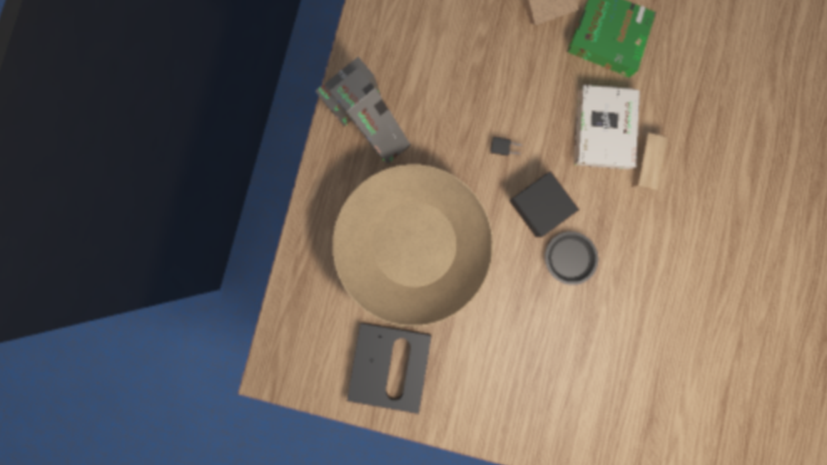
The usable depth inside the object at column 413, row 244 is 73 millimeters.
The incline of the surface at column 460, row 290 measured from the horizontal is 60 degrees.
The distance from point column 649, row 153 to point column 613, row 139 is 50 millimeters.
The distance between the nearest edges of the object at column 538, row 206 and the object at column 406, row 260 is 46 millimeters.
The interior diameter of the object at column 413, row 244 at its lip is 202 millimeters.
